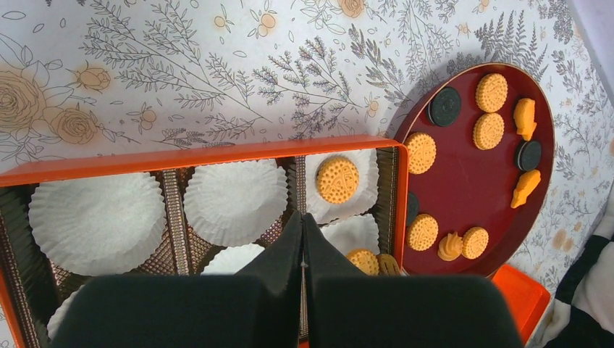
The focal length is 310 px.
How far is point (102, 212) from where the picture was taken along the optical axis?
0.821 feet

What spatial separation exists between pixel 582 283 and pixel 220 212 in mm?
709

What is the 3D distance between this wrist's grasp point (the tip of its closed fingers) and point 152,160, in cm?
13.2

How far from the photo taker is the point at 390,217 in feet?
1.071

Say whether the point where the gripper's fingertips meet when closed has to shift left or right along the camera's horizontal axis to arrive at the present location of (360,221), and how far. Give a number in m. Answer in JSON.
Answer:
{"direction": "right", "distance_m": 0.059}

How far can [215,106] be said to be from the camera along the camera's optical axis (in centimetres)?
27.2

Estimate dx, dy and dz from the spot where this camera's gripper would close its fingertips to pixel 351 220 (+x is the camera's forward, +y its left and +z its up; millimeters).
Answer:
(189, -49, -28)

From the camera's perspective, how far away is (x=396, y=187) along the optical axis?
31.7 cm

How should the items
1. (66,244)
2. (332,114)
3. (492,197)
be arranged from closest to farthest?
(66,244) < (332,114) < (492,197)

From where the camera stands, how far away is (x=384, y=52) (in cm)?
32.9

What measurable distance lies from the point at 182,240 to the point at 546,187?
50.6cm

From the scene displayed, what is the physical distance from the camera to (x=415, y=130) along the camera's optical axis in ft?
1.201

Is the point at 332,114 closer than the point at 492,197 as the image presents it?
Yes

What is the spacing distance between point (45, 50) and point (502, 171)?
52.7 centimetres

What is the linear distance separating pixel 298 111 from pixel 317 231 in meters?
0.208

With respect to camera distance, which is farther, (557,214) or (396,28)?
(557,214)

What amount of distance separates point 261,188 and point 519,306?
1.827 feet

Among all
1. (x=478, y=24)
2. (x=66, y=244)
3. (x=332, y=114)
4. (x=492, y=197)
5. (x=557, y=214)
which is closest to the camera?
(x=66, y=244)

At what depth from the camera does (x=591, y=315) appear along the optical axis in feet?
1.845

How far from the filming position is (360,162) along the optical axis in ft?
1.068

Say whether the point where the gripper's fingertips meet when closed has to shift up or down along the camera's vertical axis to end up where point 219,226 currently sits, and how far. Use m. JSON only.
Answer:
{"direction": "down", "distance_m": 0.027}

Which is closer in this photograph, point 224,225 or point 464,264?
point 224,225

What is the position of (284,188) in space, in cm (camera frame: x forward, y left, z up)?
(29.0, 2.2, -1.0)

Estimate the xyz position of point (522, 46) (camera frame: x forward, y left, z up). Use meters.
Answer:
(0.411, -0.286, 0.175)

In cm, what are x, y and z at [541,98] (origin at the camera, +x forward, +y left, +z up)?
(41.9, -31.7, 10.7)

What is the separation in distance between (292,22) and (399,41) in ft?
0.404

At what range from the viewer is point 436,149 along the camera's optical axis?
1.264ft
